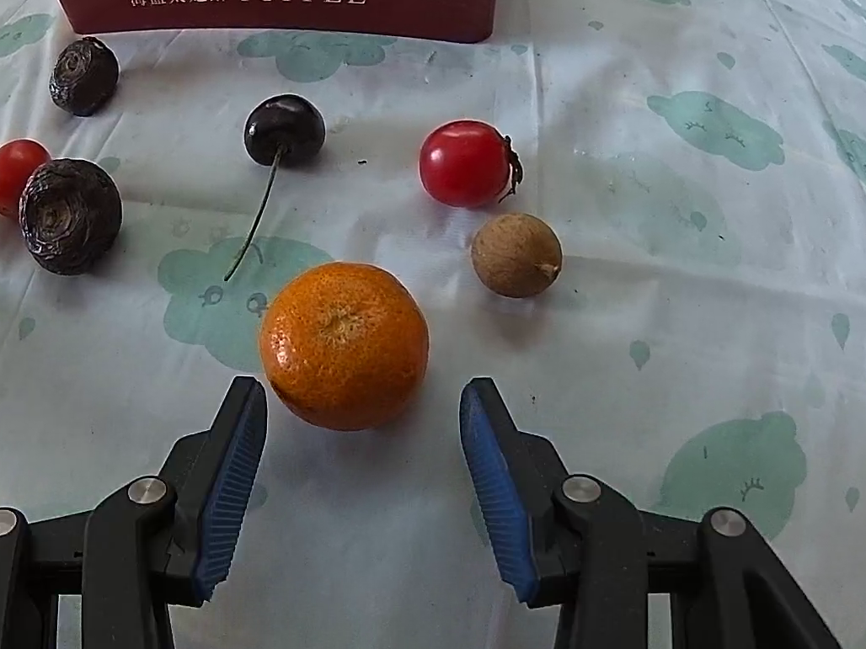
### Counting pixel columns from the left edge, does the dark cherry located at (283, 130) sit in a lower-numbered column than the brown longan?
yes

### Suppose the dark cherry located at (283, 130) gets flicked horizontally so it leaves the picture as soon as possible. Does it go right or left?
left

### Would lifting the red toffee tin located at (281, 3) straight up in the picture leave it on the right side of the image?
no

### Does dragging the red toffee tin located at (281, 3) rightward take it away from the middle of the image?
no

